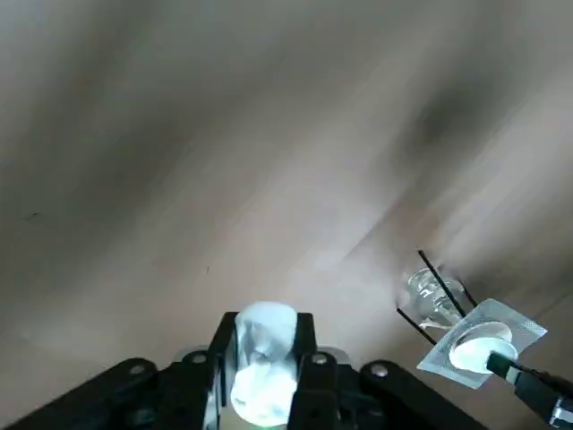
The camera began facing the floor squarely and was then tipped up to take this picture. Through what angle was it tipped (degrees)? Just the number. 29
